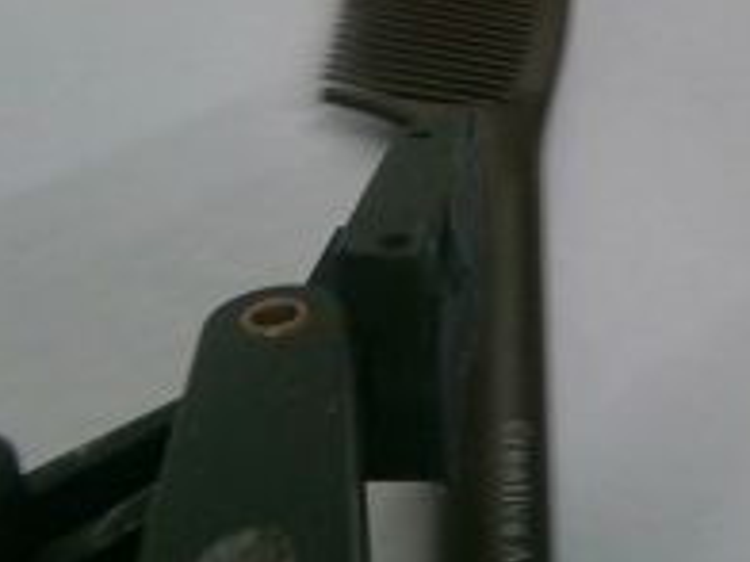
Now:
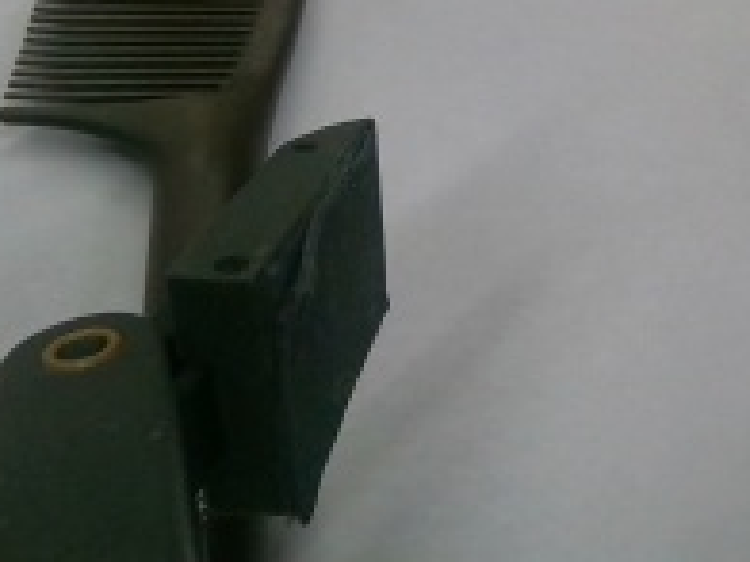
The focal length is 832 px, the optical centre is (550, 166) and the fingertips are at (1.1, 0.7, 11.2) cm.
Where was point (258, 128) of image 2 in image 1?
[535, 145]
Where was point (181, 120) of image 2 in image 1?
[471, 126]
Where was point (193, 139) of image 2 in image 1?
[483, 146]
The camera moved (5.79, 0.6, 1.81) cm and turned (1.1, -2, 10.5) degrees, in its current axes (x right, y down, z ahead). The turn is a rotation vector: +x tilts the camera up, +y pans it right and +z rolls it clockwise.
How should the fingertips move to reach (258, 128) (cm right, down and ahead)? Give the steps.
Match in image 1: (535, 145)
Lens distortion: small
Corrected for the turn = (535, 145) rotated by (-1.1, 2, -10.5) degrees = (562, 161)
Parallax in x = 562 − 258 = 304 px
Pixels from centre = 562 − 550 = 12 px
Depth = (focal length × move right − pixels from centre × move ahead) ÷ parallax = (832 × 5.79 − 12 × 1.81) ÷ 304 = (4817.28 − 21.72) ÷ 304 = 4795.56 ÷ 304 = 15.8 cm
Right of the camera = (x − centre x) × depth ÷ focal length = (258 − 550) × 15.8 ÷ 832 = -5.5 cm
Down from the camera = (y − centre y) × depth ÷ focal length = (128 − 166) × 15.8 ÷ 832 = -0.7 cm
From the fingertips = (right, down, depth) − fingertips = (-5.5, -0.7, 15.8) − (1.1, 0.7, 11.2) = (-6.6, -1.4, 4.6) cm
Is that point where the fingertips would close? no
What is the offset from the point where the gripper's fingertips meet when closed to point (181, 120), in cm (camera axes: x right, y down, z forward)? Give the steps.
Match in image 1: (471, 126)
Lens distortion: small
Corrected for the turn = (471, 126) rotated by (-1.1, 2, -10.5) degrees = (496, 154)
Parallax in x = 496 − 181 = 315 px
Pixels from centre = 496 − 550 = -54 px
Depth = (focal length × move right − pixels from centre × move ahead) ÷ parallax = (832 × 5.79 − (-54) × 1.81) ÷ 315 = (4817.28 − (-97.74)) ÷ 315 = 4915.02 ÷ 315 = 15.6 cm
Right of the camera = (x − centre x) × depth ÷ focal length = (181 − 550) × 15.6 ÷ 832 = -6.9 cm
Down from the camera = (y − centre y) × depth ÷ focal length = (120 − 166) × 15.6 ÷ 832 = -0.9 cm
From the fingertips = (right, down, depth) − fingertips = (-6.9, -0.9, 15.6) − (1.1, 0.7, 11.2) = (-8.0, -1.6, 4.4) cm
Is that point where the fingertips would close? no
